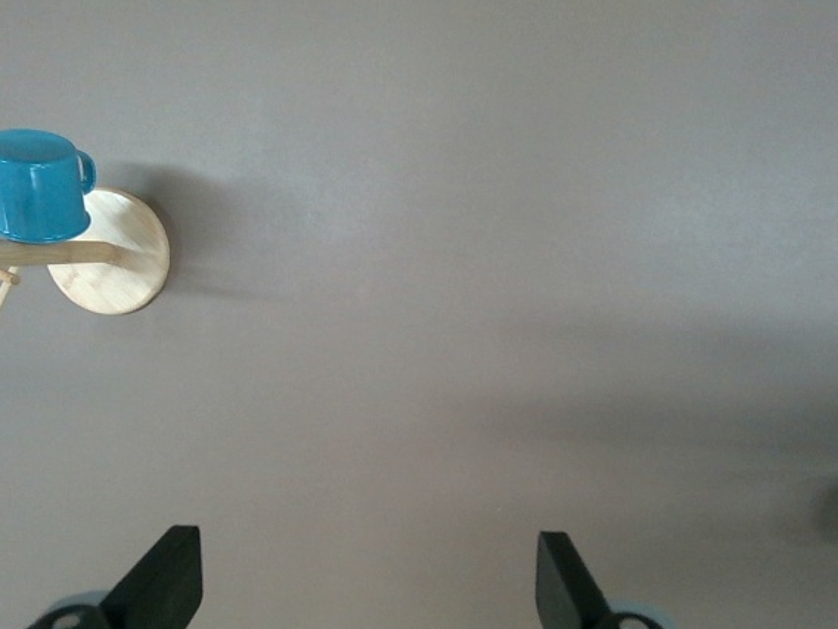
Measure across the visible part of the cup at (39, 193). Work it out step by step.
True size: about 9.0 cm
Edge pixels: (39, 130), (39, 242)
Size in pixels = 242 - 130 = 112 px
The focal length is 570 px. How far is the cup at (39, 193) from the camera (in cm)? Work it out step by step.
Distance from the camera = focal length * true size / size in pixels = 570 * 9.0 / 112 = 45.8 cm
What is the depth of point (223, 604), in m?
0.668
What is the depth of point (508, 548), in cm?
64.2
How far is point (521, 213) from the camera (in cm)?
58.1
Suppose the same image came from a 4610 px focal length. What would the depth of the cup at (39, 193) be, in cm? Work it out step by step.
Distance from the camera = focal length * true size / size in pixels = 4610 * 9.0 / 112 = 370.4 cm
